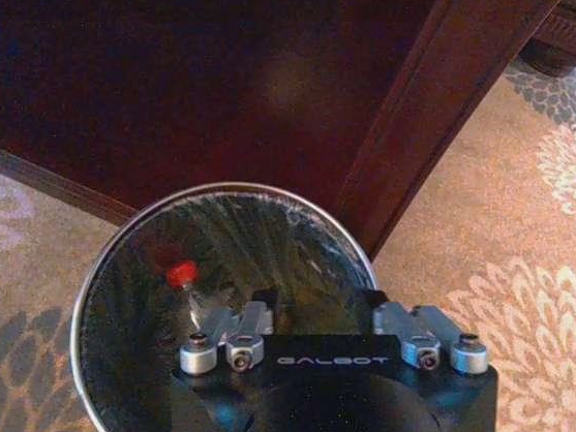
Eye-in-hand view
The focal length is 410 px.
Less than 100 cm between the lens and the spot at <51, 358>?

Yes

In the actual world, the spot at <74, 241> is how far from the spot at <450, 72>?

541 mm

